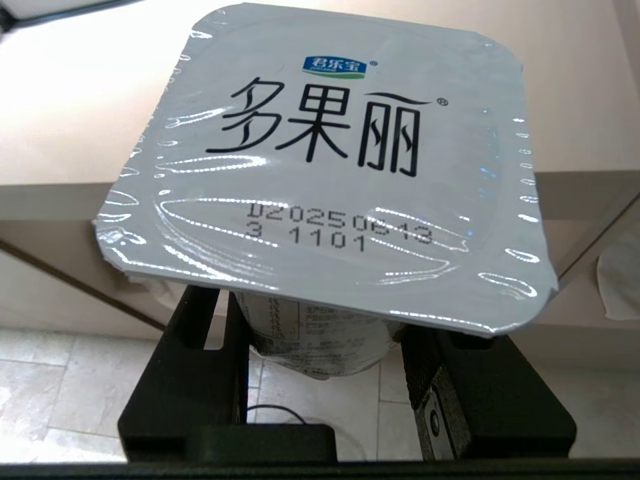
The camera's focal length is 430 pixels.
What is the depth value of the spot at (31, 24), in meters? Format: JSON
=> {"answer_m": 0.576}
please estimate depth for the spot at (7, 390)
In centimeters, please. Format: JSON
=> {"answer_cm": 133.4}
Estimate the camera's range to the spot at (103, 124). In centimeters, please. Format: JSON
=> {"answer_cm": 46.2}
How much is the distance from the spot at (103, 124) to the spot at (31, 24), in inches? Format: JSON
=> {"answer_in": 10.5}
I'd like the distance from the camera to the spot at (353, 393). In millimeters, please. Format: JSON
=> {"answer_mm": 1167}
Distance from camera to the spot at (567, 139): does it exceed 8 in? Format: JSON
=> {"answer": true}
